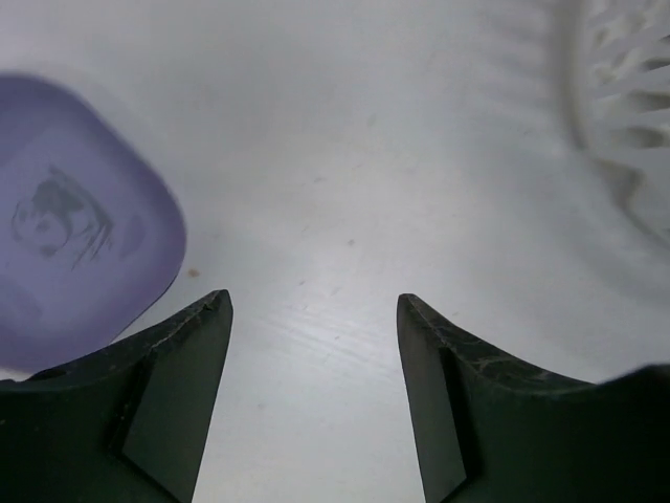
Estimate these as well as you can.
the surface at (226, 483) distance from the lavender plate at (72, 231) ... 203 millimeters.
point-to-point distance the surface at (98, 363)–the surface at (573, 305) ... 330 millimeters.
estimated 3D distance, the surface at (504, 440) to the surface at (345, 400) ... 252 millimeters.
